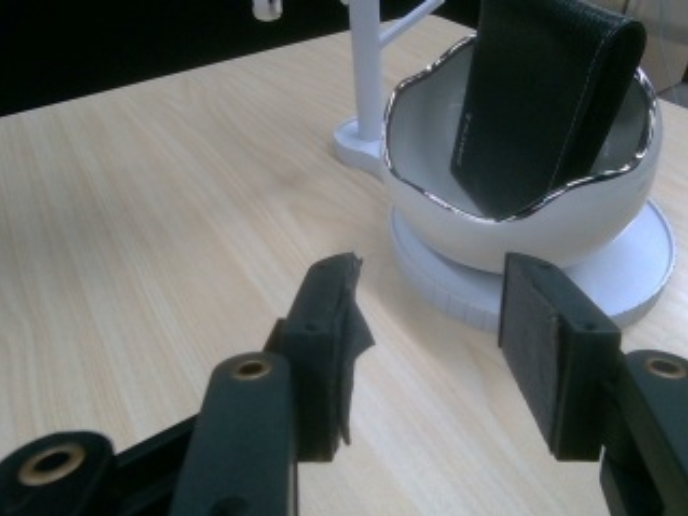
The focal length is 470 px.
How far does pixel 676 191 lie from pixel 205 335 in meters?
0.318

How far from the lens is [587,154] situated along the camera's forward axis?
18.2cm

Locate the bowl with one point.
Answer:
(436, 184)

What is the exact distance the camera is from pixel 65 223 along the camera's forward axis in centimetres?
32.7

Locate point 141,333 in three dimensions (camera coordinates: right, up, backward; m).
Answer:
(-0.104, -0.039, -0.252)

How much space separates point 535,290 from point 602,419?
2.4 centimetres

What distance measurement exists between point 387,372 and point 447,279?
0.058 meters

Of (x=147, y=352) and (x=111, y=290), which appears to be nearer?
(x=147, y=352)

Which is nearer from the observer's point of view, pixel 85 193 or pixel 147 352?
pixel 147 352

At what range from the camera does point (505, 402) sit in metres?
0.202

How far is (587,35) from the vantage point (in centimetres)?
16.3

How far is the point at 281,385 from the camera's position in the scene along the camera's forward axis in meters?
0.066

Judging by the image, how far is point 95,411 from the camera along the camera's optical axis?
0.724 ft

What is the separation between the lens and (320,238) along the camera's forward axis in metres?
0.296

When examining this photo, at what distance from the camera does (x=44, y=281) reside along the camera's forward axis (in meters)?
0.287

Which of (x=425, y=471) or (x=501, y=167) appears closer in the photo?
(x=425, y=471)

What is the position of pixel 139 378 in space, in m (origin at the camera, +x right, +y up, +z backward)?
(-0.097, -0.058, -0.231)

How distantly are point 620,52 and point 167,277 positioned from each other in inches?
9.82
